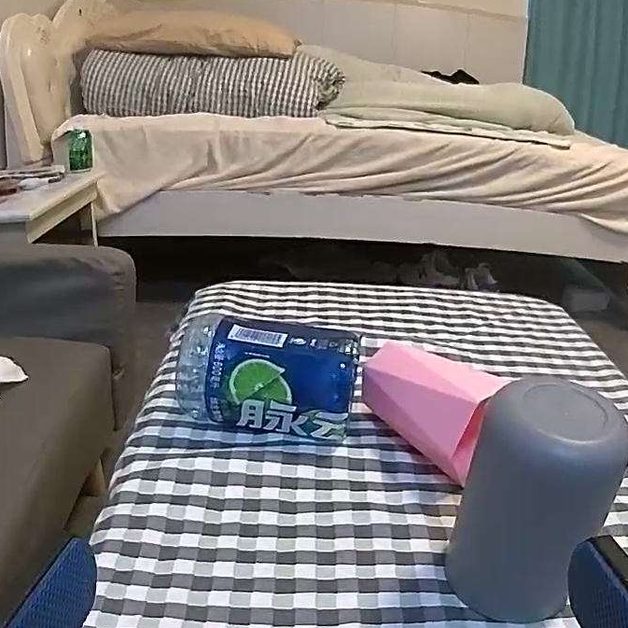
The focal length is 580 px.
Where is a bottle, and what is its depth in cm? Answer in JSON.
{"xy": [272, 378], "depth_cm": 34.2}
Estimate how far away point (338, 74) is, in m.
1.853
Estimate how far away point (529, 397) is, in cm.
23.6
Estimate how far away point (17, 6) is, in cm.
135.8
